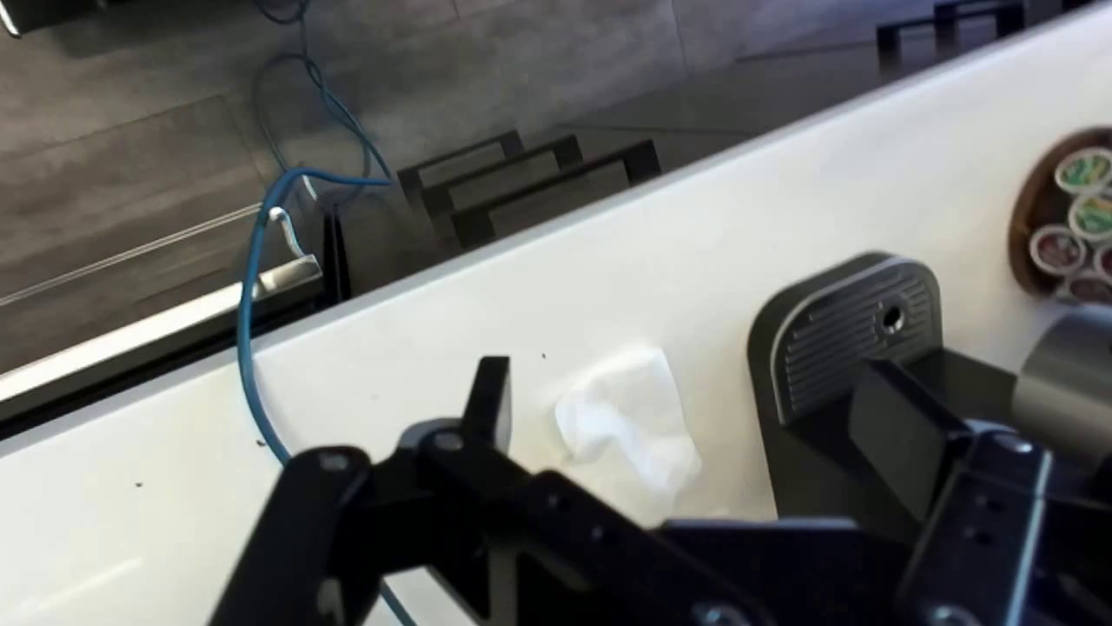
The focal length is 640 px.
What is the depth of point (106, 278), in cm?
105.0
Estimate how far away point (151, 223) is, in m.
1.133
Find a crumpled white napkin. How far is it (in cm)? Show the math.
Position in the image: (638, 427)
Edge pixels: (570, 456), (683, 417)
Size in the image = √((683 − 570)² + (456 − 417)²) = 120 px
Real size ≈ 11.4 cm
Distance = focal length × real size / size in the image = 640 × 11.4 / 120 = 60.8 cm
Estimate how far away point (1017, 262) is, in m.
0.675
